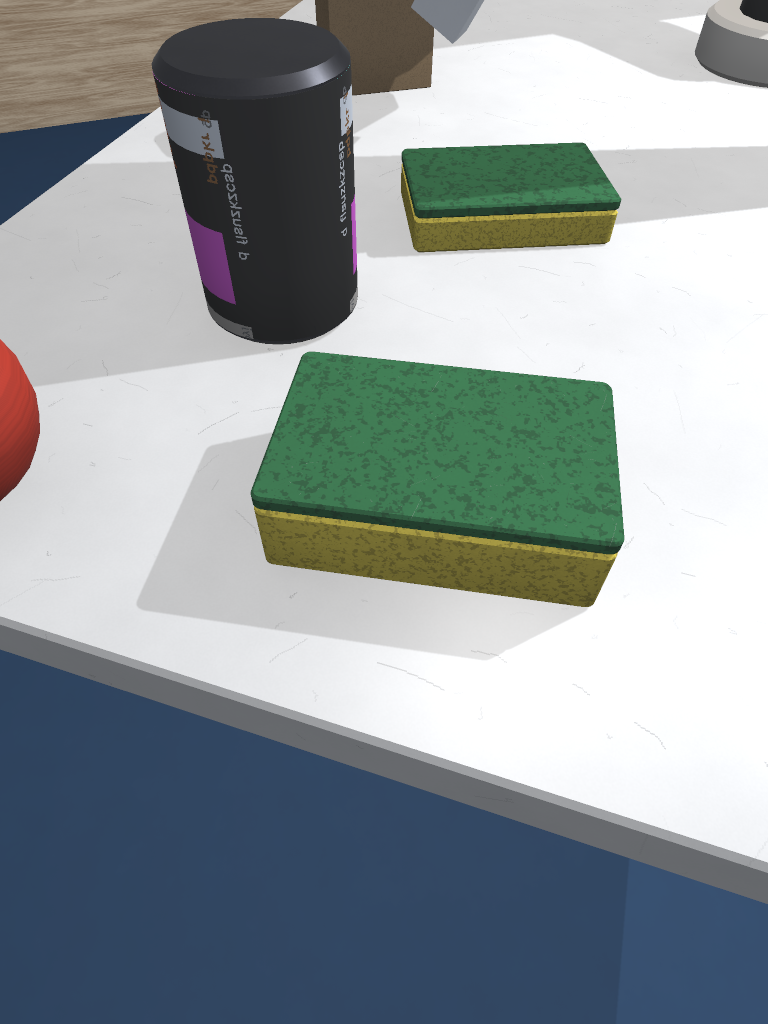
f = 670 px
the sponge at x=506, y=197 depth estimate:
35 cm
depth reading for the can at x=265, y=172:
25 cm
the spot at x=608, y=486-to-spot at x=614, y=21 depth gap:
41 cm
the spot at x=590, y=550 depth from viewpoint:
20 cm
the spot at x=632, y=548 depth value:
24 cm
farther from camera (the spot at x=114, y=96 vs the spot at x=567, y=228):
the spot at x=114, y=96
